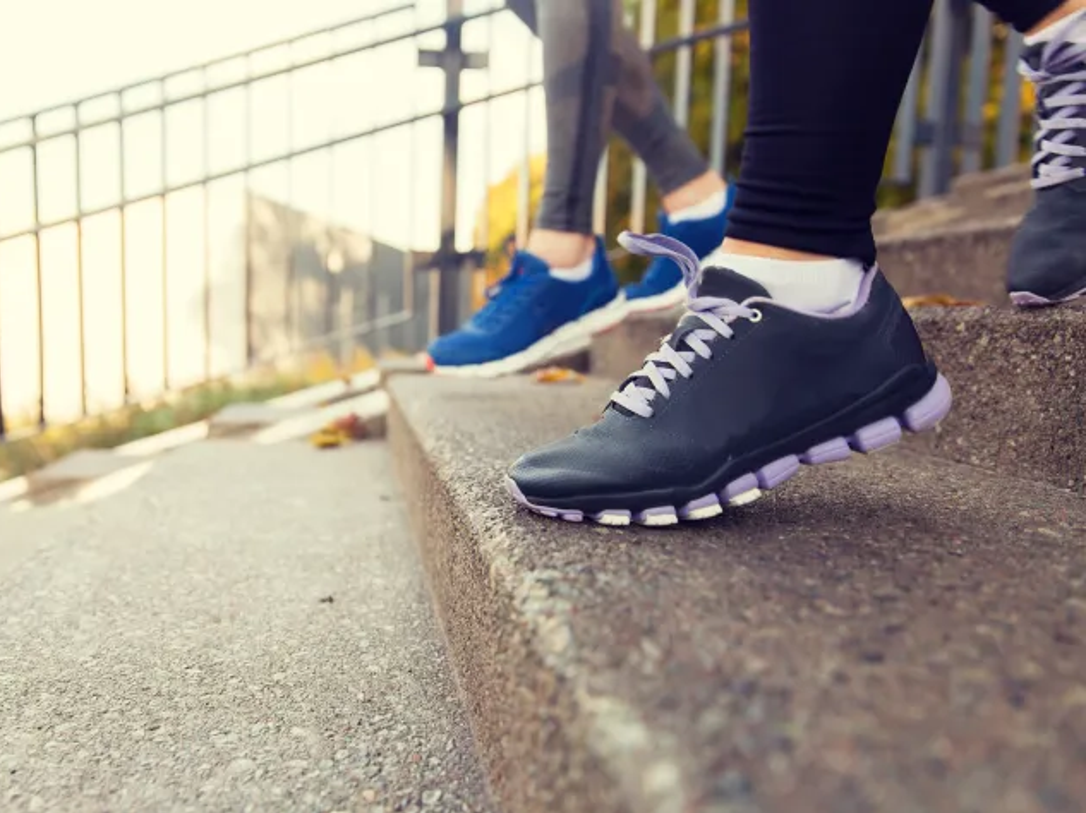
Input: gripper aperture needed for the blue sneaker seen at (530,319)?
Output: Looks like 10.7 cm.
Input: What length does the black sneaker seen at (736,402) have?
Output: Around 27.2 cm, longest side.
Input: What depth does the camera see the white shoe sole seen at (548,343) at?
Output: Estimated at 125.7 cm.
